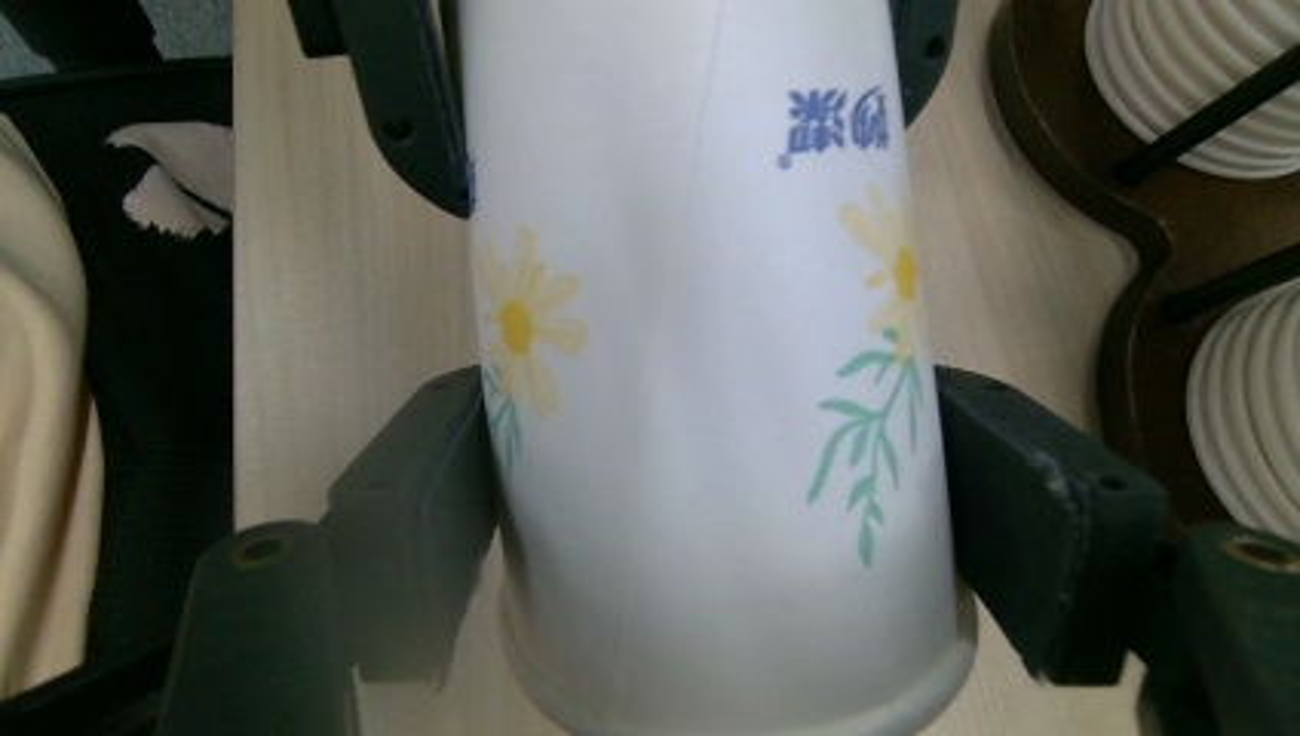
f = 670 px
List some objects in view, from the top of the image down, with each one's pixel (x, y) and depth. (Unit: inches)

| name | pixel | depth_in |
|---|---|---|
| dark wooden rack | [1203, 243] | 6.6 |
| black fabric bag | [160, 305] | 9.0 |
| beige cloth | [50, 446] | 7.4 |

